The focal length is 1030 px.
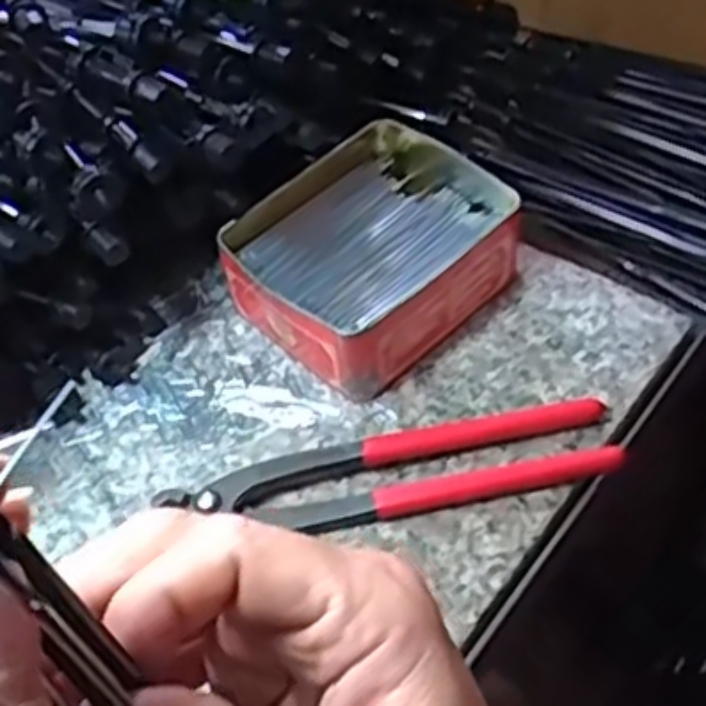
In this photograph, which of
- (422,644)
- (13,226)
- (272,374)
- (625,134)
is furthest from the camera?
(625,134)

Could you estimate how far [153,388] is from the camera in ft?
1.608

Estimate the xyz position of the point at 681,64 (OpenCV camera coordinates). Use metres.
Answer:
(0.190, -0.167, 0.602)

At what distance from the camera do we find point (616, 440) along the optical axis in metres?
0.458

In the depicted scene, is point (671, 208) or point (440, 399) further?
point (671, 208)

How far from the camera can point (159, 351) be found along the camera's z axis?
19.94 inches

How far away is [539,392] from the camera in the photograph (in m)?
0.471

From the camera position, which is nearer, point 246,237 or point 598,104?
point 246,237

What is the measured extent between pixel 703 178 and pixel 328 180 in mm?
193

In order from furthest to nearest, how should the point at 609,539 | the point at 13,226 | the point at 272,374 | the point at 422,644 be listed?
1. the point at 609,539
2. the point at 272,374
3. the point at 13,226
4. the point at 422,644

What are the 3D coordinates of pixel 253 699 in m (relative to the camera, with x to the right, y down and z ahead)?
(-0.024, 0.085, 0.249)

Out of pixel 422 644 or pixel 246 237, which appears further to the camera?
pixel 246 237

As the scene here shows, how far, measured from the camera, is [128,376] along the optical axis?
0.495 meters

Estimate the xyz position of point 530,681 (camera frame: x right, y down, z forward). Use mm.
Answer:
(180, 334, 1046)

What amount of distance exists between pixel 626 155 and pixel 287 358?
0.222 metres

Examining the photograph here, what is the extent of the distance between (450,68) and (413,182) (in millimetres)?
153

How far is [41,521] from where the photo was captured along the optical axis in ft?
1.475

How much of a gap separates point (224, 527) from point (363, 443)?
24.6 cm

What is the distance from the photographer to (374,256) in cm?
50.4

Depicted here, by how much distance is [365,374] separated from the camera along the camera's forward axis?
1.509 feet

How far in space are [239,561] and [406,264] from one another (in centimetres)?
31.5

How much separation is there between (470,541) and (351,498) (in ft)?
0.172

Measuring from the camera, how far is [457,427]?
455 millimetres
